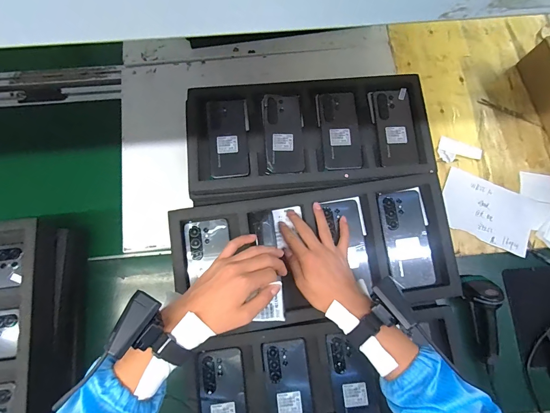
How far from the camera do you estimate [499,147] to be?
2.442 feet

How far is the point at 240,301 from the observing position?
38.3 centimetres

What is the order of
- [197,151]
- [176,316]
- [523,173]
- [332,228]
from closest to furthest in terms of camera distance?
[176,316] → [332,228] → [197,151] → [523,173]

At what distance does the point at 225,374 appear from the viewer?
0.525m

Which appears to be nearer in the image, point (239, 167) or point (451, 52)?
point (239, 167)

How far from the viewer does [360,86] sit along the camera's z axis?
0.632m

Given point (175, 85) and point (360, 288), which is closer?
point (360, 288)

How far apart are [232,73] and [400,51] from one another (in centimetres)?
45.1

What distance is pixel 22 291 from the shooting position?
1.664ft

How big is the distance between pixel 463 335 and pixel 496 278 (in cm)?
14.6

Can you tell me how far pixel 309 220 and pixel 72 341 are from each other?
1.717 feet

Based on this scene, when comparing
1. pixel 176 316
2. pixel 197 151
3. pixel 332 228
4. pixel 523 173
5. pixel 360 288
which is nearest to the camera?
pixel 176 316

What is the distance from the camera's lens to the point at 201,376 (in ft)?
1.711

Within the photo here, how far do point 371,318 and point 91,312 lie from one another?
0.589 metres

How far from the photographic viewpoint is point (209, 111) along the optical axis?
0.610 m

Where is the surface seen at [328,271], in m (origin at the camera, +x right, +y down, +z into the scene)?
(0.082, 0.100, 0.464)

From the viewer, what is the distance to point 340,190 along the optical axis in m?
0.548

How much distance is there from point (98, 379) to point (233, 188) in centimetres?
35.7

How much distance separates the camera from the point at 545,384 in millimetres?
628

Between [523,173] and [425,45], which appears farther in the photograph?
[425,45]

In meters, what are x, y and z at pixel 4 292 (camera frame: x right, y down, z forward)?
(-0.468, 0.149, 0.520)

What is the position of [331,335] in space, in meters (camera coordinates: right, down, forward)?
(0.101, 0.231, 0.540)

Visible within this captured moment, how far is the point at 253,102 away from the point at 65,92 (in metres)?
0.519
